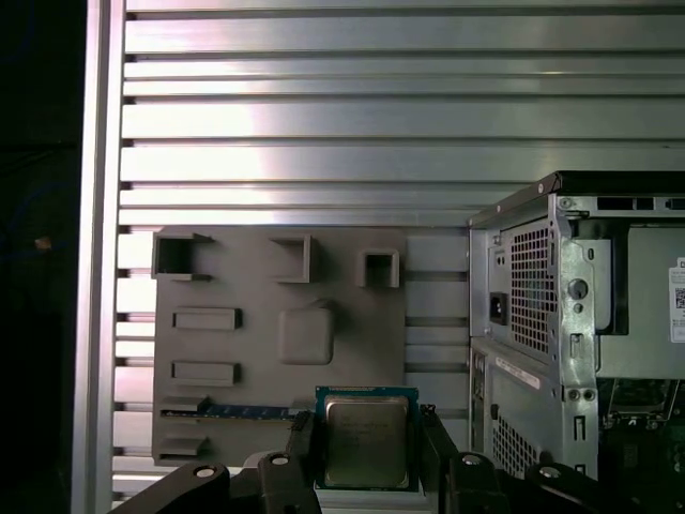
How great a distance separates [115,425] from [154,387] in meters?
0.06

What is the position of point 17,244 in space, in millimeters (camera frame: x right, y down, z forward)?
(-975, -52, 1254)

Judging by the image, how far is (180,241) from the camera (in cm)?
36.5

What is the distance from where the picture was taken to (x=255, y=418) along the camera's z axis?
13.57 inches

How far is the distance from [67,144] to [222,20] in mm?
1054

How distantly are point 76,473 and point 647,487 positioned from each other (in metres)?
0.49

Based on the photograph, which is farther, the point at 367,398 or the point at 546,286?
the point at 546,286

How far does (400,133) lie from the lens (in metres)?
0.38

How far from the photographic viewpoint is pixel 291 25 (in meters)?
0.38

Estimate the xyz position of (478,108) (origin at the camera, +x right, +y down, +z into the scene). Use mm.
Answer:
(121, -136, 374)

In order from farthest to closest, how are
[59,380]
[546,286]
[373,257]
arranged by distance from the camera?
[59,380] > [373,257] > [546,286]

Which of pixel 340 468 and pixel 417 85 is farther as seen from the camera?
pixel 417 85

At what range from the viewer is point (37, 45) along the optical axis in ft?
4.23

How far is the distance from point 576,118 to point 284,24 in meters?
0.28

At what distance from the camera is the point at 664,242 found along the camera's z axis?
0.21m

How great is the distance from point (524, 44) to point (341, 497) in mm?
432

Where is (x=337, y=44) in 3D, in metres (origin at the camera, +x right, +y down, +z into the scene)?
(-0.005, -0.197, 0.381)

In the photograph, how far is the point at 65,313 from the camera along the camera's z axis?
4.075 ft

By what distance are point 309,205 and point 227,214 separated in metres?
0.07

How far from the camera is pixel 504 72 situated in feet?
1.23

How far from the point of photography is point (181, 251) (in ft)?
1.21

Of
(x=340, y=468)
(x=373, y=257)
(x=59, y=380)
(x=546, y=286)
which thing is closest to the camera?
(x=340, y=468)

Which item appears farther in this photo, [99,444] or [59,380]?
[59,380]
